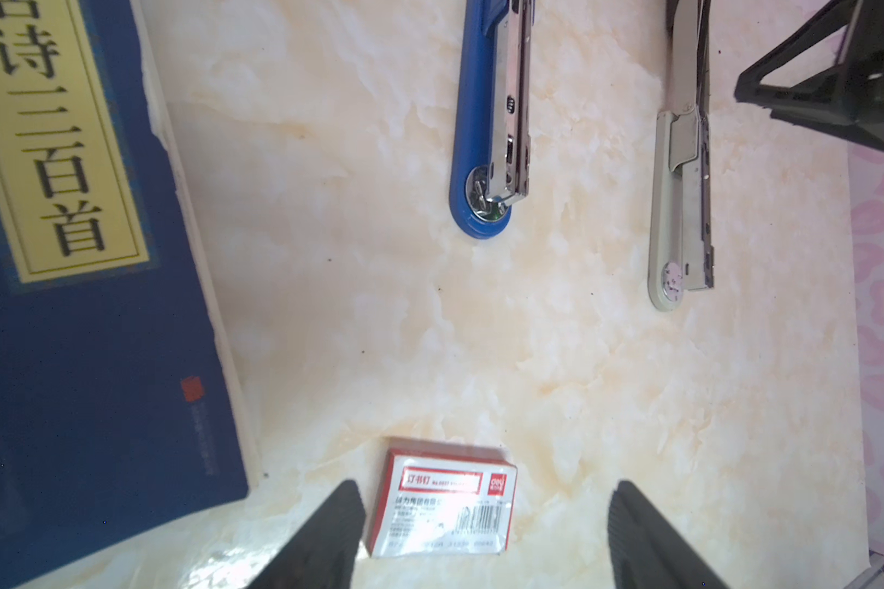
Query: If the photo were flipped horizontally, which side would the dark blue booklet be on, left or right?
Result: right
Query: Which object has less sideways clearance from the picture's left border, the dark blue booklet or the blue stapler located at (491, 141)?
Result: the dark blue booklet
Query: After exchanging the positions of the dark blue booklet and the blue stapler, would the camera see the blue stapler as the nearer of the two?
Result: yes
Query: Would it be a mistake to say the dark blue booklet is farther from the camera than the blue stapler?
Result: yes
